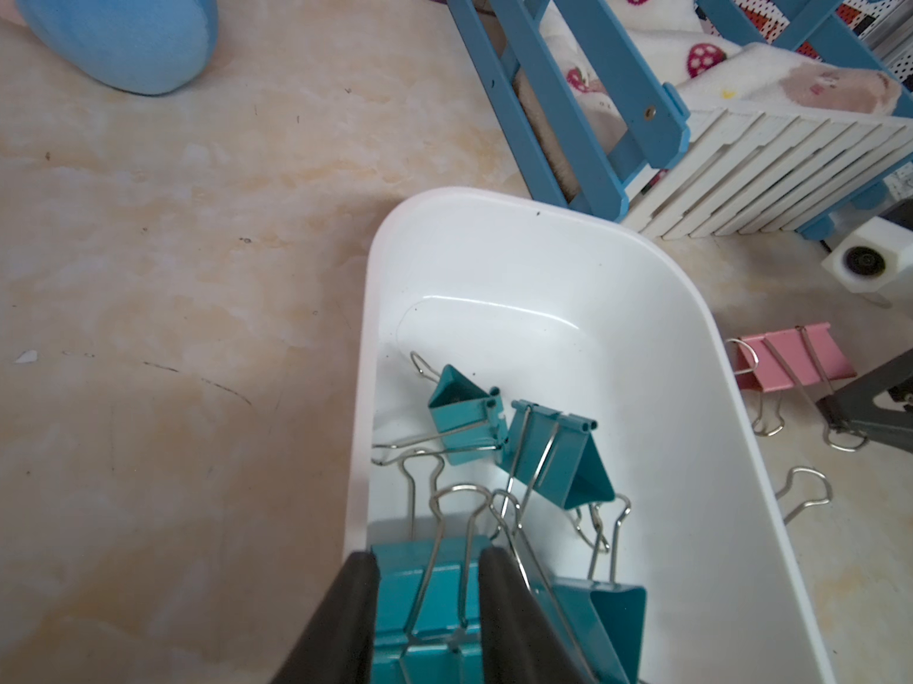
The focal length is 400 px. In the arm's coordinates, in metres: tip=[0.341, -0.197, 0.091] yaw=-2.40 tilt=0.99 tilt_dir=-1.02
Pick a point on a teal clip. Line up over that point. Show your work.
Teal clip: at (429, 612)
Spot straight below the gripper: (377, 573)
Offset right in the image ≈ 0.024 m
Offset up in the image ≈ -0.012 m
Image right, in the arm's axes = (cos(yaw), sin(yaw)) = (cos(-2.40), sin(-2.40)) = (-0.737, -0.675)
Image up, in the arm's axes = (-sin(yaw), cos(yaw)) = (0.675, -0.737)
Move = offset right * image right + offset up * image up = 0.024 * (-0.737, -0.675) + (-0.012) * (0.675, -0.737) = (-0.026, -0.007) m
Target = tip + move = (0.341, -0.197) + (-0.026, -0.007) = (0.315, -0.204) m
Distance to move = sqrt((-0.026)^2 + (-0.007)^2) = 0.027 m
Lined up to begin with (within 0.02 m)? 0.027 >= 0.02, so no
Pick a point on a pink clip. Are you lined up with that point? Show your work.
Pink clip: at (794, 364)
Spot straight below the gripper: (377, 573)
Offset right in the image ≈ 0.240 m
Offset up in the image ≈ 0.101 m
Image right, in the arm's axes = (cos(yaw), sin(yaw)) = (cos(-2.40), sin(-2.40)) = (-0.737, -0.675)
Image up, in the arm's axes = (-sin(yaw), cos(yaw)) = (0.675, -0.737)
Move = offset right * image right + offset up * image up = 0.240 * (-0.737, -0.675) + 0.101 * (0.675, -0.737) = (-0.109, -0.236) m
Target = tip + move = (0.341, -0.197) + (-0.109, -0.236) = (0.232, -0.433) m
Distance to move = sqrt((-0.109)^2 + (-0.236)^2) = 0.260 m
Lined up (within 0.02 m)? 0.260 >= 0.02, so no
